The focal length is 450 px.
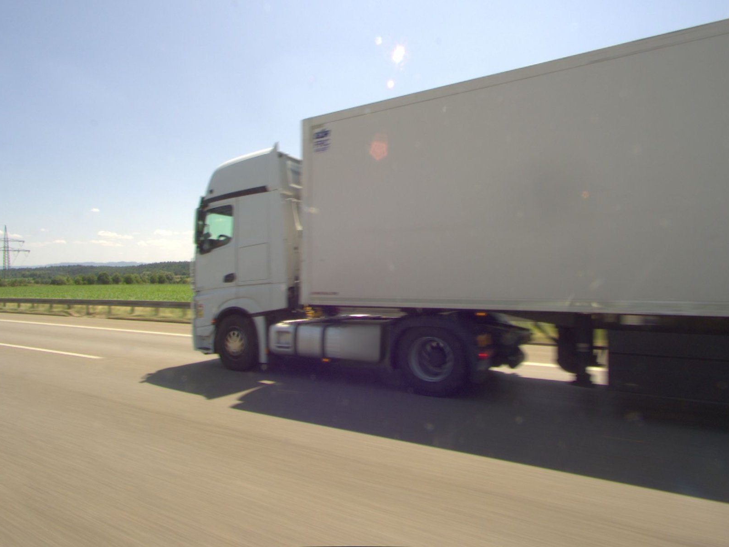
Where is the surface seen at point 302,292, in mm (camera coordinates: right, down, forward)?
(-1007, 297, 7187)

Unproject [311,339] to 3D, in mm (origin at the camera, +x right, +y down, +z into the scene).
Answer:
(-858, 1026, 7149)

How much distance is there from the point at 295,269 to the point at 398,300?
1.94 m

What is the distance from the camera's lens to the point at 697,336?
4895 millimetres

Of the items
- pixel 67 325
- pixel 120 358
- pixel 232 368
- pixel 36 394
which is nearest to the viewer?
pixel 36 394

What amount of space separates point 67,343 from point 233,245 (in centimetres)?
706

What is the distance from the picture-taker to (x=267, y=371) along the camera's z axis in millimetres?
7452

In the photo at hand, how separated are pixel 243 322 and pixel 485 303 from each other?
14.0 feet

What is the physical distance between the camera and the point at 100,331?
1468cm

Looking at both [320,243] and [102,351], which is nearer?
[320,243]

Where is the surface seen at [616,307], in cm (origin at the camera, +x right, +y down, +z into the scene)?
(273, 36, 494)

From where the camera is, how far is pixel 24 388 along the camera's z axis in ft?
21.0

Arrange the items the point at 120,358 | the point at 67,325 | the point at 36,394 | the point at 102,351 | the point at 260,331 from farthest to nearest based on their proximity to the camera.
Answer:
the point at 67,325, the point at 102,351, the point at 120,358, the point at 260,331, the point at 36,394

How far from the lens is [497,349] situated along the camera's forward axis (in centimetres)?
590

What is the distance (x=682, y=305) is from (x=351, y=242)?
4.06m

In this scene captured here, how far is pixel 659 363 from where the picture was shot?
5.03 metres

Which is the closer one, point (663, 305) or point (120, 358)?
point (663, 305)

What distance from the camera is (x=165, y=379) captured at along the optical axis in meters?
7.09

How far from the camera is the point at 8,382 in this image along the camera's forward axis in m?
6.79

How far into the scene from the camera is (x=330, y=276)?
689 cm

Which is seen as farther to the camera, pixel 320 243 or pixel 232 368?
pixel 232 368

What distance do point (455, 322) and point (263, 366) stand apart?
3298 millimetres

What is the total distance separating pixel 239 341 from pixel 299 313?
1599 mm
